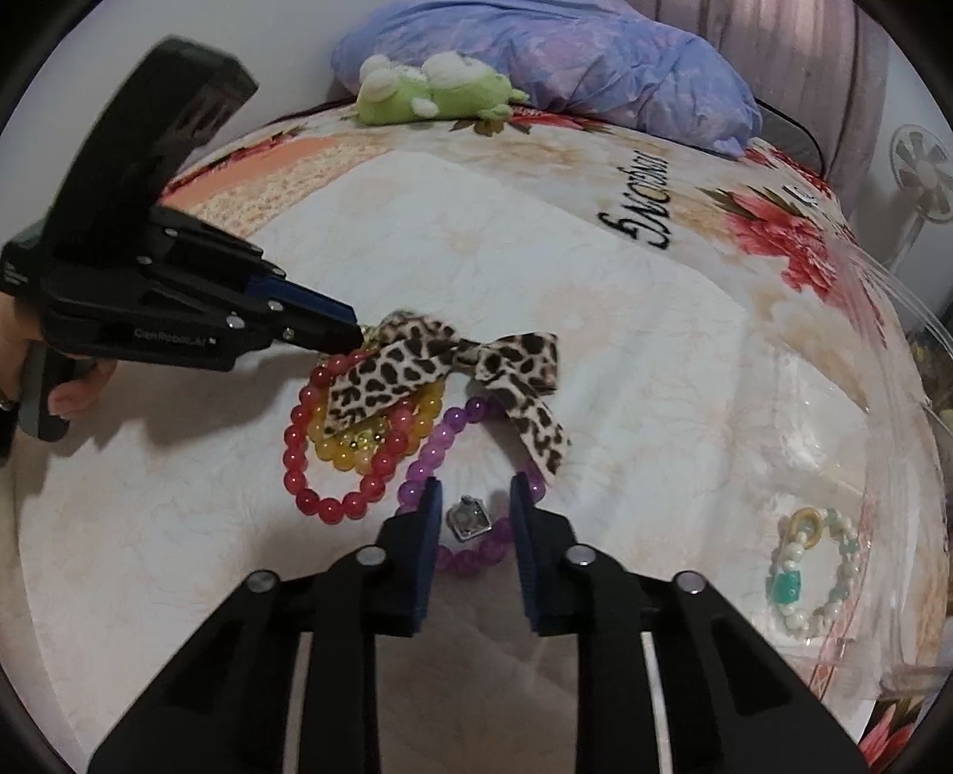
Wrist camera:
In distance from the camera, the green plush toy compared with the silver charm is farther.
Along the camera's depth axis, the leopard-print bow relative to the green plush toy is closer.
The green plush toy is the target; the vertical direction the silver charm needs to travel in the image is up.
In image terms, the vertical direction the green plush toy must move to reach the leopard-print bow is down.
